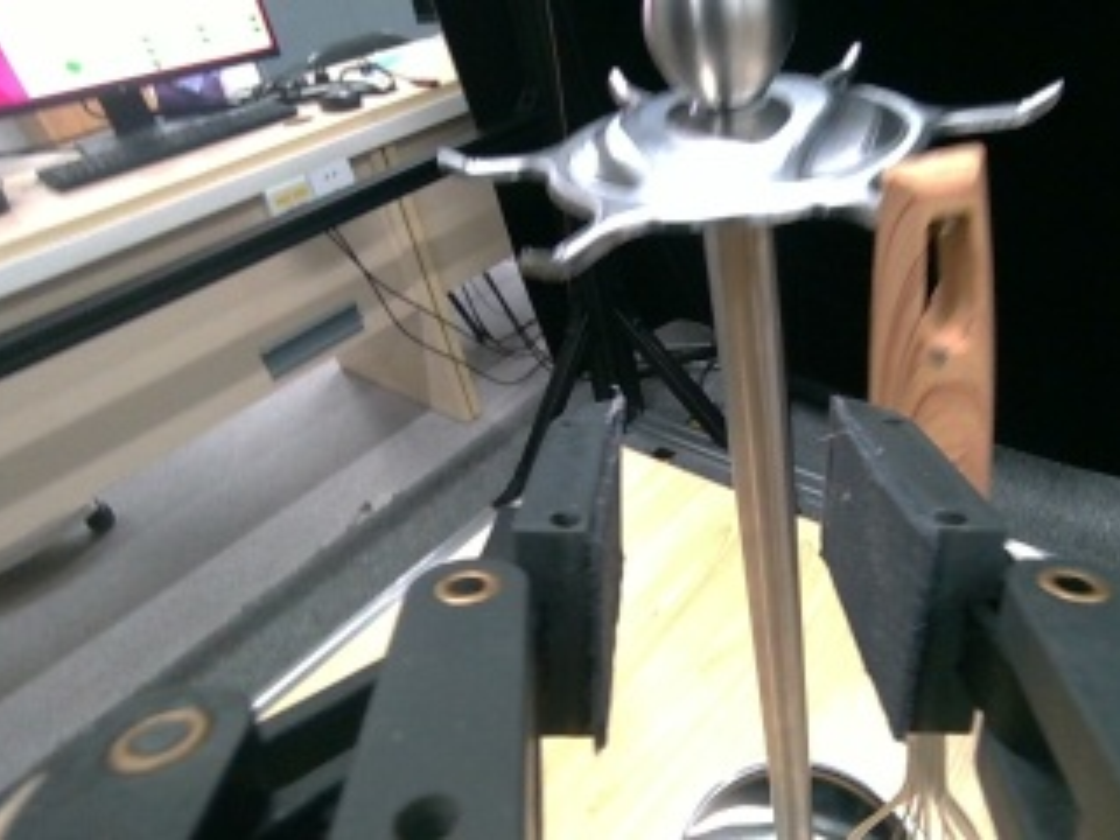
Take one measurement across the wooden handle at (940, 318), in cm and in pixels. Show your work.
Real size: about 1.9 cm
Edge pixels: (873, 318), (992, 318)
Size in the image = 992 - 873 = 119 px
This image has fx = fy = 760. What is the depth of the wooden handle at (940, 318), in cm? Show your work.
Depth = focal length * real size / size in the image = 760 * 1.9 / 119 = 12.1 cm
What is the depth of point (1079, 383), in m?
1.176
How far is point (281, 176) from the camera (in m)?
1.292
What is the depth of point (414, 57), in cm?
171.4
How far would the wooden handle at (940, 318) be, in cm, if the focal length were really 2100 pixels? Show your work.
Depth = focal length * real size / size in the image = 2100 * 1.9 / 119 = 33.5 cm
